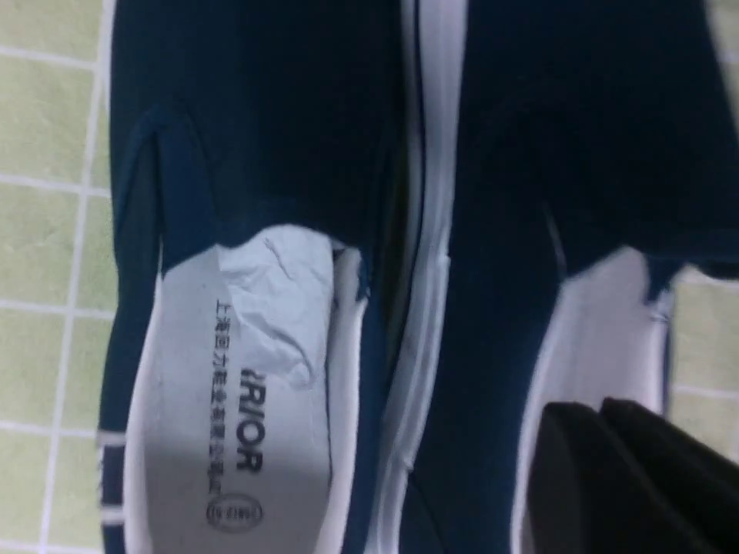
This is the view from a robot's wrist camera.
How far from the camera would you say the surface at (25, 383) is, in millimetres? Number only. 223
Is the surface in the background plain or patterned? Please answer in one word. Patterned
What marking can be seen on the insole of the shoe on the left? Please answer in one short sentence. The insole bears dark printed Chinese characters, partly covered Latin lettering ending in "RIOR" and an oval mark.
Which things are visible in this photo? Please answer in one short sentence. A pair of dark blue shoes with white edging, a pale green surface and part of a dark gripper are visible.
